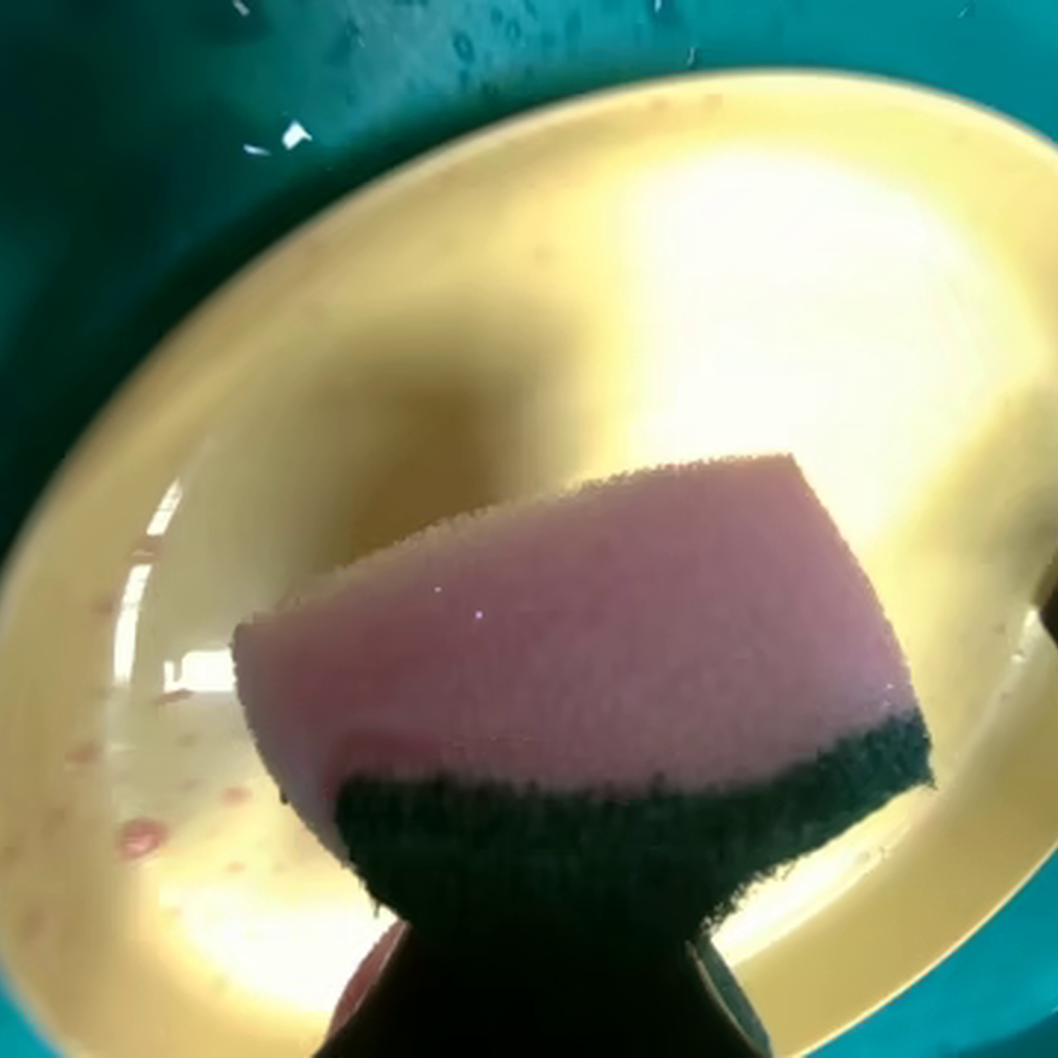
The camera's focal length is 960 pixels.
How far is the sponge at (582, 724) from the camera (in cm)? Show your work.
True size ≈ 4.8 cm
Edges: (324, 842), (872, 593)
Size in the image = sqrt((872 - 324)^2 + (842 - 593)^2) = 602 px
Distance = focal length * true size / size in the image = 960 * 4.8 / 602 = 7.7 cm
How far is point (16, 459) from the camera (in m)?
0.11
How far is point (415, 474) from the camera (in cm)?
12.7
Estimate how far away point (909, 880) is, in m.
0.20
